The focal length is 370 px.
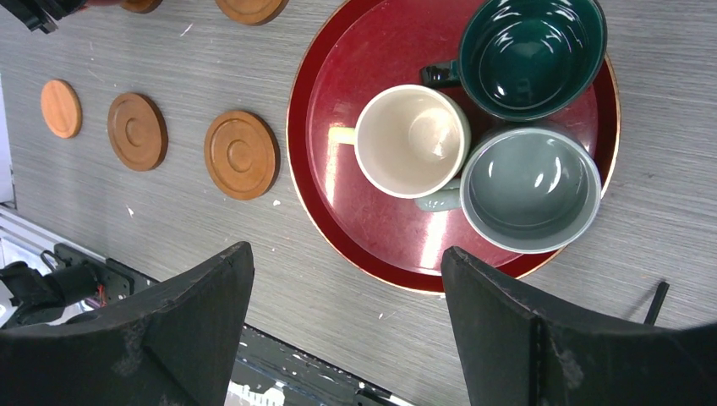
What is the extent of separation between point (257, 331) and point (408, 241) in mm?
271

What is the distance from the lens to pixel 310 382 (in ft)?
1.631

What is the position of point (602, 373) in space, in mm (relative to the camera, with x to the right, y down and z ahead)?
(37, 25, 54)

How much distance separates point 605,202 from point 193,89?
0.474 m

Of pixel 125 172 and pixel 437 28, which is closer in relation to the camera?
pixel 437 28

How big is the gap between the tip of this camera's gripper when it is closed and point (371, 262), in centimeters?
25.8

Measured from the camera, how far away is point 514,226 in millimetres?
333

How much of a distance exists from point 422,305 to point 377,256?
0.241 feet

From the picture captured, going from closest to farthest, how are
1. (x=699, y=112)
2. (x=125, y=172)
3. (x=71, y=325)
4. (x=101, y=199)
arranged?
1. (x=71, y=325)
2. (x=699, y=112)
3. (x=125, y=172)
4. (x=101, y=199)

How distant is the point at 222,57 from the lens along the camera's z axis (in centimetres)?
43.7

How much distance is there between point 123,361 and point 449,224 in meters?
0.336

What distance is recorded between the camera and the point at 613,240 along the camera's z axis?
318 mm

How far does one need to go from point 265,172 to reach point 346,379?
0.282 m

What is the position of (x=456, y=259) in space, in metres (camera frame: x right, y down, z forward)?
(0.036, 0.018, 0.129)

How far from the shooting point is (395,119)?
0.307 m

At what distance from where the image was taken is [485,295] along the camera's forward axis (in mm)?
100

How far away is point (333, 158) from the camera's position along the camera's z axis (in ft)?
1.334

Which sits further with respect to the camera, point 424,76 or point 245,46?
point 245,46

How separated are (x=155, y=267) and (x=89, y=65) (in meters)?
0.317

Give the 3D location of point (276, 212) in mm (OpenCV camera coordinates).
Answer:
(-97, 7, 457)

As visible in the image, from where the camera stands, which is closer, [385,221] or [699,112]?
[699,112]

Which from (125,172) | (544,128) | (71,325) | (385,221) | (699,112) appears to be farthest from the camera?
(125,172)

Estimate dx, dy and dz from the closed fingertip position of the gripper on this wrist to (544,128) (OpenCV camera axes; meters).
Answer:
(0.131, -0.071, 0.096)

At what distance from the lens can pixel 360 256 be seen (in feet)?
1.333

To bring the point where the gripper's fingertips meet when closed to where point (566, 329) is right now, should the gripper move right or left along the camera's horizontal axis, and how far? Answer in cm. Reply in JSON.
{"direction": "right", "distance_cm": 4.0}

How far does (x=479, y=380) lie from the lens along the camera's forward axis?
0.348ft

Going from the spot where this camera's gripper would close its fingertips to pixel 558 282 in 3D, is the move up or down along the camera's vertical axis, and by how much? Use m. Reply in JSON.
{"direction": "down", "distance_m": 0.053}
